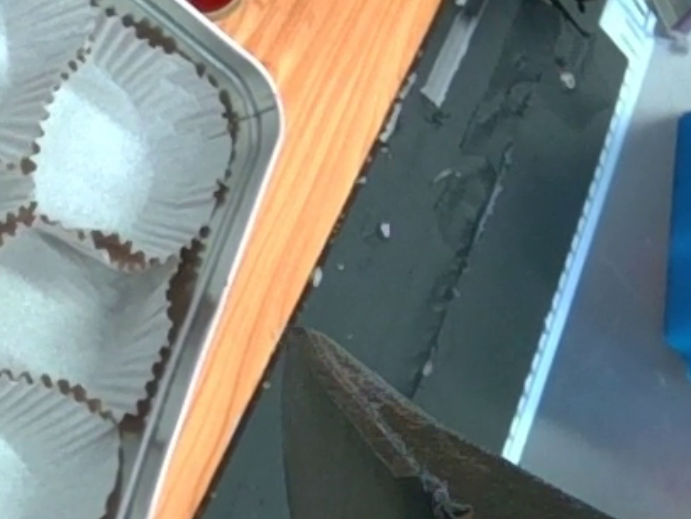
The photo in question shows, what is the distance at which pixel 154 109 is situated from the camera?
0.344 metres

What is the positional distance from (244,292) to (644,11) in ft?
1.075

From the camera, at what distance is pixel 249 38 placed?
0.406 m

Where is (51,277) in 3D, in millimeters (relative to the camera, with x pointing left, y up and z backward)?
(87, -5, -317)

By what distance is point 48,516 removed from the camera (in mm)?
287

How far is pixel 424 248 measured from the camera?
456mm

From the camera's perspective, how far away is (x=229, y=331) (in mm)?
379

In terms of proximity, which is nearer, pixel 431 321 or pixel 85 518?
pixel 85 518

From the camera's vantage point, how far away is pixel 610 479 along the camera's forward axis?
0.520 meters

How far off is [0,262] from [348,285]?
15.5 cm

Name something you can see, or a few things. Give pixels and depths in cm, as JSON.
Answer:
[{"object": "silver tin", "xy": [229, 73], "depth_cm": 33.4}]

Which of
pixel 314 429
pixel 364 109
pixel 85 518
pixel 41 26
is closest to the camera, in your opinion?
pixel 314 429

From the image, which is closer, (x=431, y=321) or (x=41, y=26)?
(x=41, y=26)

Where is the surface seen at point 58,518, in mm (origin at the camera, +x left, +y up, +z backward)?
(76, -69, -286)

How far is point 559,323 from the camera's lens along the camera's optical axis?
20.11 inches

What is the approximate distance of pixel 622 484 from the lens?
1.724ft

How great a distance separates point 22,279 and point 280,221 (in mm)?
118

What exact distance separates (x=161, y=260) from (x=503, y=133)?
0.747ft
